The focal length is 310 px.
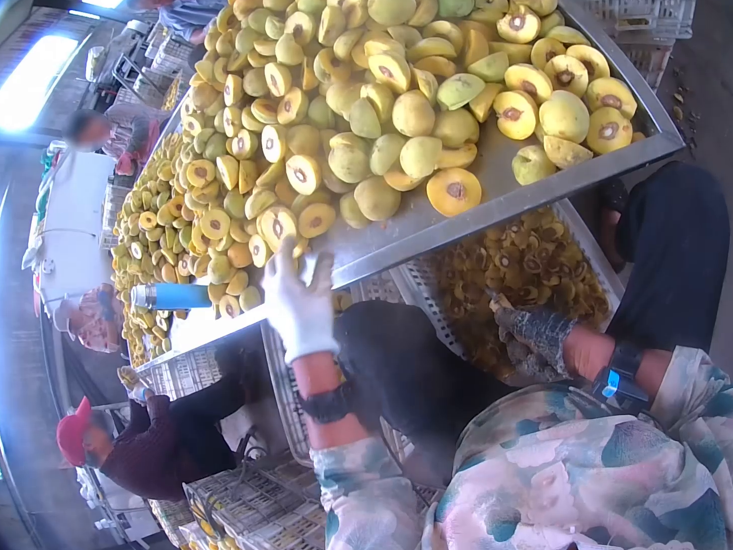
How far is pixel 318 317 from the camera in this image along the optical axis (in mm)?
333

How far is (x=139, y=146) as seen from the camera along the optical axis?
48.90 inches

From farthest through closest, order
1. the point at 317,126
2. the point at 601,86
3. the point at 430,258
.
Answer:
the point at 430,258
the point at 317,126
the point at 601,86

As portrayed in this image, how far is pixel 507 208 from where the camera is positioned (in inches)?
12.35

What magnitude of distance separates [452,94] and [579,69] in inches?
6.79

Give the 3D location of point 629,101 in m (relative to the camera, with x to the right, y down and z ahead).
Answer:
(0.304, -0.208, 0.219)

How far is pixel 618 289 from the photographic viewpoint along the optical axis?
36.3 centimetres

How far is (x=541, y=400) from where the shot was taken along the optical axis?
303 mm

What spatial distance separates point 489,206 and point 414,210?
134 mm

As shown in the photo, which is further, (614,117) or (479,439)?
(479,439)

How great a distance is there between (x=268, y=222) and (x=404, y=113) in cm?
27.2

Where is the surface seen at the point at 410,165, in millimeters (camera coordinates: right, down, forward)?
(54, -138, 370)

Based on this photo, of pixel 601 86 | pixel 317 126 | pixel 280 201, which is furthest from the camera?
pixel 280 201

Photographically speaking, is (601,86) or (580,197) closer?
(601,86)

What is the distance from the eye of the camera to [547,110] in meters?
0.27

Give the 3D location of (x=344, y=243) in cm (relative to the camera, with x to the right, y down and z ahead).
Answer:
(-3.7, -5.3, 51.2)

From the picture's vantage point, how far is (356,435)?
33.8cm

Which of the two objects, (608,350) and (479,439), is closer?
(608,350)

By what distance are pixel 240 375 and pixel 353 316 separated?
96.2 cm

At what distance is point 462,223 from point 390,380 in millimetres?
240

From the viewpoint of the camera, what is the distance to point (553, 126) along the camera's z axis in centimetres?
27.3

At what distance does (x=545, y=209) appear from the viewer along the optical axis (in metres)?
0.52

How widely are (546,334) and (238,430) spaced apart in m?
1.52
